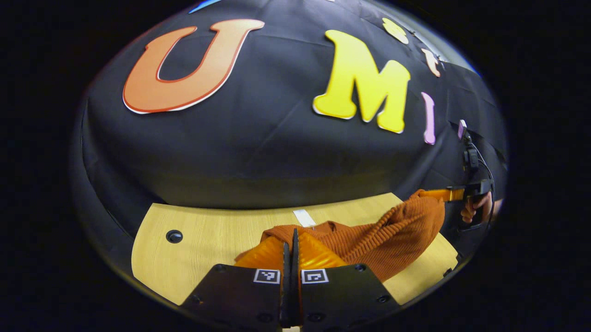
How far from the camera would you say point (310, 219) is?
Around 491 mm
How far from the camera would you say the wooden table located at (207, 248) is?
Around 317 mm
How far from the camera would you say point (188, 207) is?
Around 423 mm
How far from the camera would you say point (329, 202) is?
Around 554 mm
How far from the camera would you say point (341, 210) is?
Around 557 mm
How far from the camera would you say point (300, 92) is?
Around 280 mm
